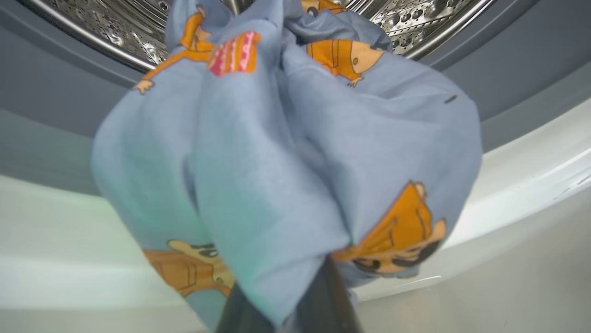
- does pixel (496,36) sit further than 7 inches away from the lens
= No
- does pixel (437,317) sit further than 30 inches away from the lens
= No
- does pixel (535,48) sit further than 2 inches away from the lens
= Yes
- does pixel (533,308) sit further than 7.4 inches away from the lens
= Yes
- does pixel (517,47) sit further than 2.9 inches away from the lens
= Yes
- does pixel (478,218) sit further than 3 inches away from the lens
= Yes
